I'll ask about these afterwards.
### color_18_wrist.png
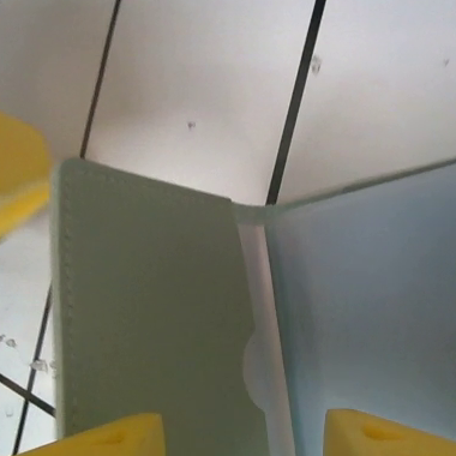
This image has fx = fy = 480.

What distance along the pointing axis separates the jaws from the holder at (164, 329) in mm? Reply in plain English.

24mm from the fingertips.

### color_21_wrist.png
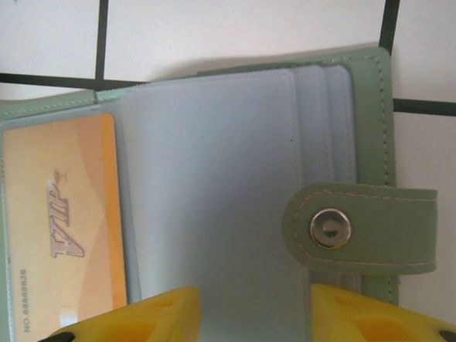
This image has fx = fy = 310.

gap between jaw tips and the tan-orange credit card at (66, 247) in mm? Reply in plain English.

Roughly 74mm.

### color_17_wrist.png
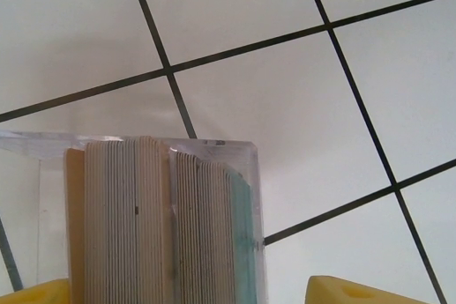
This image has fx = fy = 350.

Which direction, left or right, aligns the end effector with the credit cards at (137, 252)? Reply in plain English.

Left for the credit cards at (137, 252).

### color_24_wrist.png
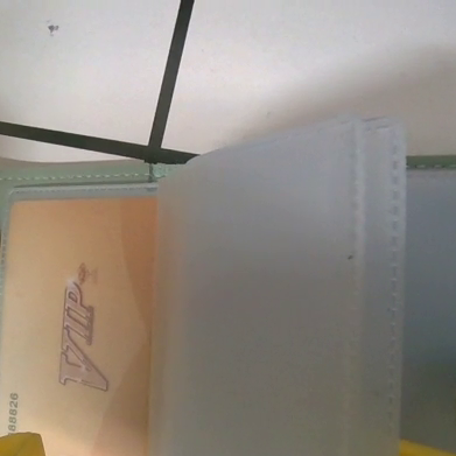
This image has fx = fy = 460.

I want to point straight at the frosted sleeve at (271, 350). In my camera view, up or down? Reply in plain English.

Move up in the image.

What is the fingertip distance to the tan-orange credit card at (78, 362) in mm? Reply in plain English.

45mm, roughly.

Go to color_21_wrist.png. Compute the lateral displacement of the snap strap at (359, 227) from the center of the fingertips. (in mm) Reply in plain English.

Roughly 25mm right for the snap strap at (359, 227).

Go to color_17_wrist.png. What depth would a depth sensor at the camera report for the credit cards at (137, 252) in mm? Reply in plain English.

88mm, roughly.

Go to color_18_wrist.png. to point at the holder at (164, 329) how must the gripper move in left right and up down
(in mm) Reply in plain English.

I'd say 18mm left and 9mm up.

